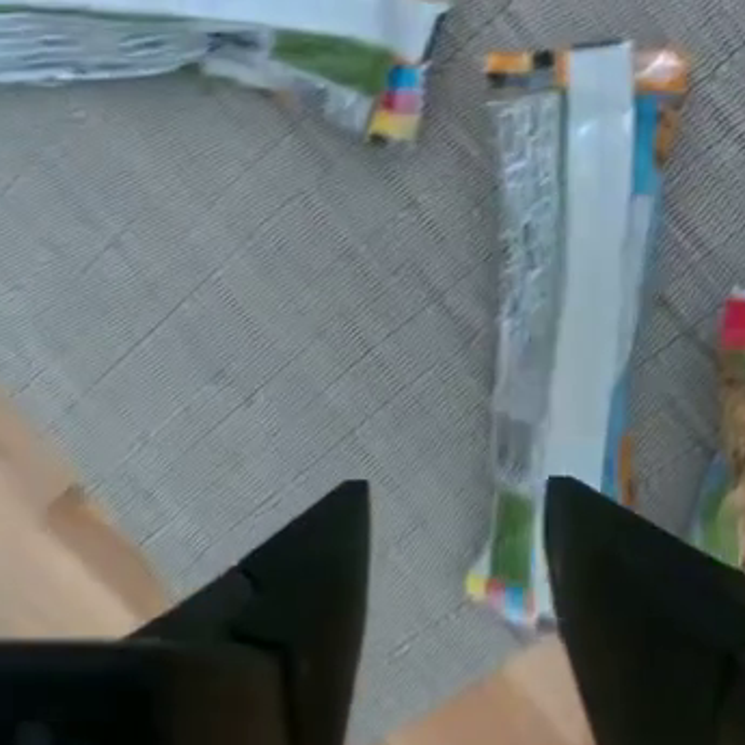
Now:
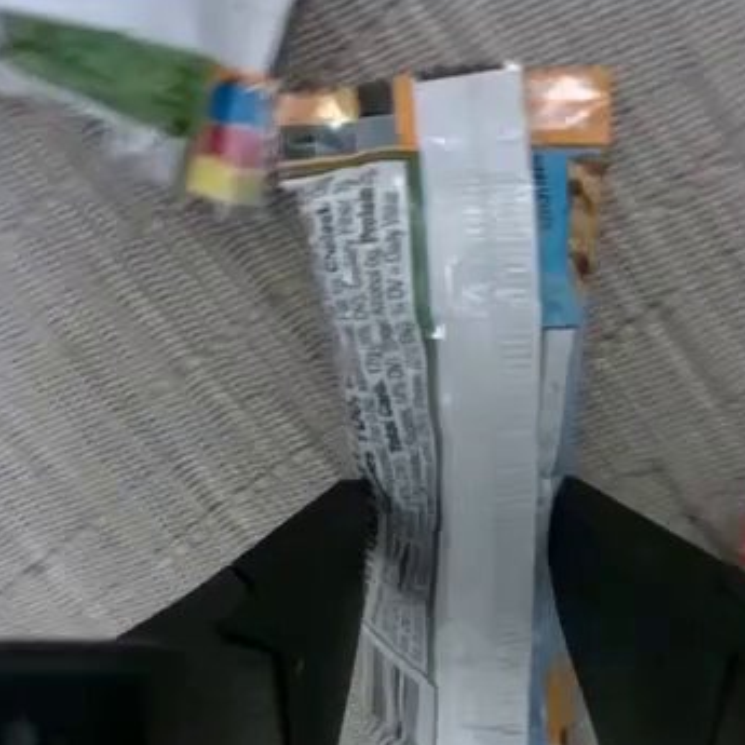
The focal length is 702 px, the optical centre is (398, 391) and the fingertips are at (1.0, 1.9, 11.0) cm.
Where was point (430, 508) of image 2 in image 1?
[549, 307]
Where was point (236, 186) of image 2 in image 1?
[401, 127]
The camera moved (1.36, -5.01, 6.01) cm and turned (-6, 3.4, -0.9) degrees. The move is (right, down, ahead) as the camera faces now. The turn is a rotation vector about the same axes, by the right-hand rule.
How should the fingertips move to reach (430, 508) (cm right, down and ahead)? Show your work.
Same point in image 1: (549, 307)
Lens distortion: small
Without the rotation = (549, 307) rotated by (6, -3.4, 0.9) degrees = (510, 235)
Parallax in y = 235 - 508 = -273 px
Pixels from centre = 235 - 391 = -156 px
Depth = (focal length * move down - pixels from centre * move ahead) / parallax = (702 * (-5.01) - (-156) * 6.01) / (-273) = (-3517.02 - (-937.56)) / (-273) = -2579.46 / (-273) = 9.4 cm
Right of the camera = (x - centre x) * depth / focal length = (430 - 398) * 9.4 / 702 = 0.4 cm
Down from the camera = (y - centre y) * depth / focal length = (508 - 391) * 9.4 / 702 = 1.6 cm
From the fingertips = (right, down, depth) - fingertips = (0.4, 1.6, 9.4) - (1.0, 1.9, 11.0) = (-0.6, -0.3, -1.6) cm
Is that point where the fingertips would close? yes
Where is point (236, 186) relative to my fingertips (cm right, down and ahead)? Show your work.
Same point in image 1: (401, 127)
Lens distortion: small
Without the rotation = (401, 127) rotated by (6, -3.4, 0.9) degrees = (363, 39)
Parallax in y = 39 - 186 = -147 px
Pixels from centre = 39 - 391 = -352 px
Depth = (focal length * move down - pixels from centre * move ahead) / parallax = (702 * (-5.01) - (-352) * 6.01) / (-147) = (-3517.02 - (-2115.52)) / (-147) = -1401.5 / (-147) = 9.5 cm
Right of the camera = (x - centre x) * depth / focal length = (236 - 398) * 9.5 / 702 = -2.2 cm
Down from the camera = (y - centre y) * depth / focal length = (186 - 391) * 9.5 / 702 = -2.8 cm
From the fingertips = (right, down, depth) - fingertips = (-2.2, -2.8, 9.5) - (1.0, 1.9, 11.0) = (-3.2, -4.7, -1.5) cm
Is that point where the fingertips would close? no
